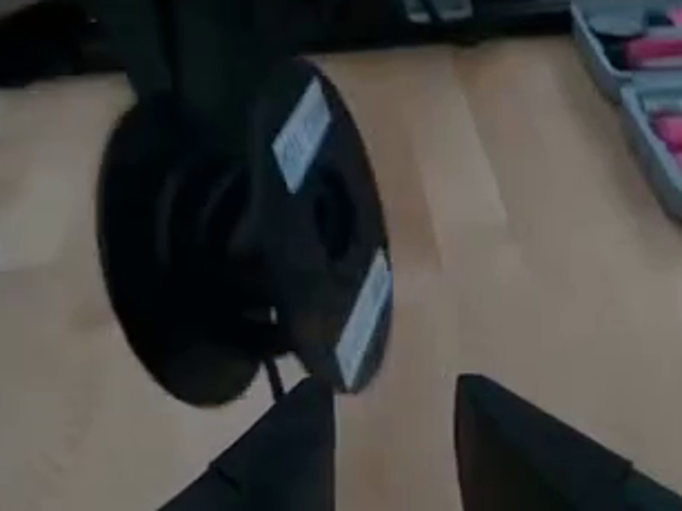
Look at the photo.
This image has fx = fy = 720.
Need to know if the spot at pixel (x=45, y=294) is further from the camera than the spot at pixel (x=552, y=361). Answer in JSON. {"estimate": true}
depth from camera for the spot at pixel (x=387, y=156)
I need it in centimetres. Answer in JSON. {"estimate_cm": 46.4}
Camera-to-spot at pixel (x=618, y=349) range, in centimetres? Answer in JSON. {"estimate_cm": 33.5}
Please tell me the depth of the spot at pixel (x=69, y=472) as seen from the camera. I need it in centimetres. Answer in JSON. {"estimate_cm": 30.0}
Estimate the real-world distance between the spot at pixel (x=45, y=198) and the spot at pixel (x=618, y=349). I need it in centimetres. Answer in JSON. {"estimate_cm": 34.4}
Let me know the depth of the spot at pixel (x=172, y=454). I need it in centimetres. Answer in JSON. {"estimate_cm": 30.4}
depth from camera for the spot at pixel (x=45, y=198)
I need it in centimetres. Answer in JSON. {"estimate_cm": 45.1}
